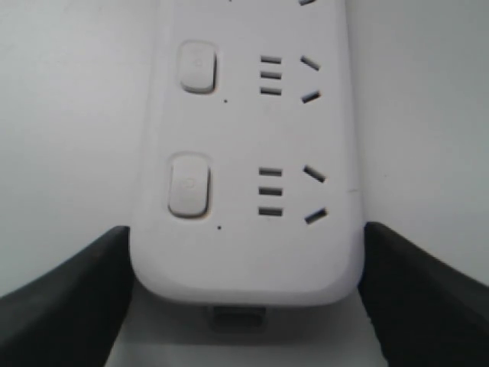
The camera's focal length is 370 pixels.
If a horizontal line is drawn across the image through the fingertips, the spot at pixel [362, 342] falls below it.
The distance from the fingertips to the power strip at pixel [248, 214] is 1.8 cm.
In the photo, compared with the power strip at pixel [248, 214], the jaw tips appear lower.
